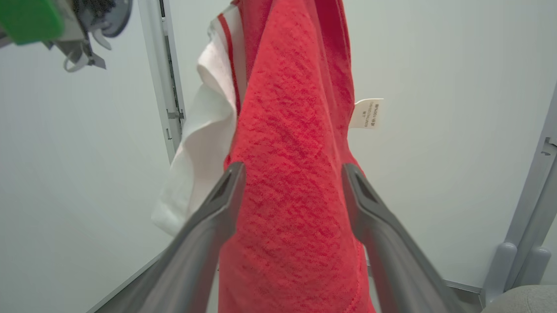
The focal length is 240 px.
Operator: Report the depth value at the point at (507, 148). Tell me briefly.
Robot: 0.489 m, roughly.
Operator: How far from the camera would you say the point at (136, 152) is? Tell me briefly.
Robot: Approximately 0.662 m.
Operator: From the camera's point of view, which is nearer: the point at (110, 257) or the point at (450, 163)? Answer in a sentence.
Robot: The closer one is the point at (450, 163).
Operator: Which has the lower depth value, the point at (214, 10) or the point at (388, 7)? Answer in a sentence.
Robot: The point at (388, 7) is closest.
Operator: Between the point at (450, 163) and the point at (214, 10), what's the distance? Tell me briefly.
Robot: About 0.694 m, straight-line.
Operator: what's the real distance the point at (388, 7) to the point at (524, 194)
Answer in a sentence.
Robot: It comes to 0.506 m.
